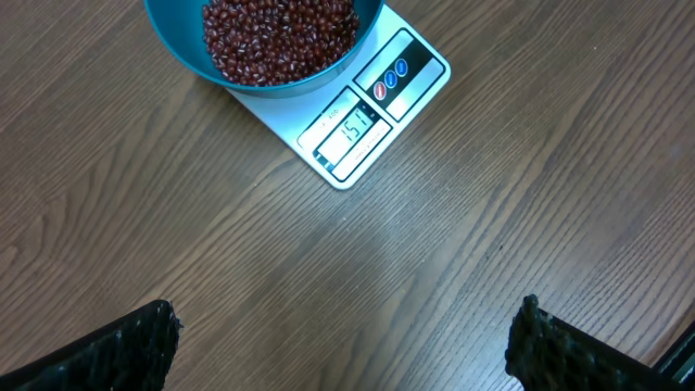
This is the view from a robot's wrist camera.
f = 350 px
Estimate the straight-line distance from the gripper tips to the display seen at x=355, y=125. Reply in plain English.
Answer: The distance separating the display seen at x=355, y=125 from the fingertips is 23.7 cm.
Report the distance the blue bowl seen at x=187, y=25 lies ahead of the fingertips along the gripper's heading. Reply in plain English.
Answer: Moving straight along its axis, the tool tip reaches the level of the blue bowl after 23.0 cm.
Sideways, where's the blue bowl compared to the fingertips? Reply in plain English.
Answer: Taken left-right from the claw, the blue bowl is located 12.6 cm to the left.
